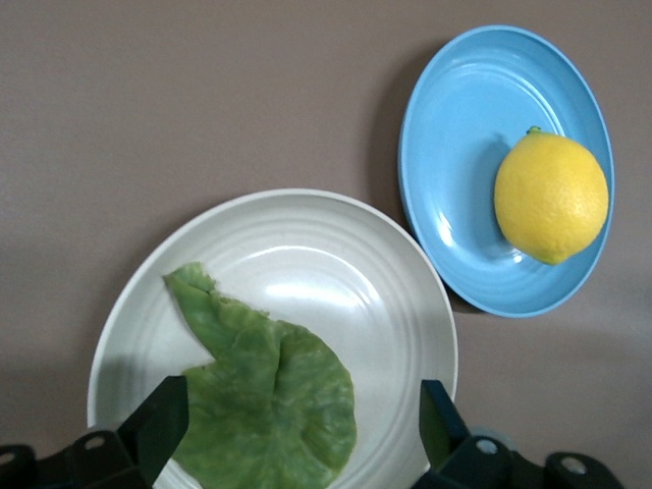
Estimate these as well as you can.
Question: Determine whether the gripper is lined up with the leaf at (266, 392) to a tolerance of 4 cm. Return a boolean.
Answer: true

Question: What's the approach-axis offset to the leaf at (266, 392) from the fingertips?
Answer: 3.4 cm

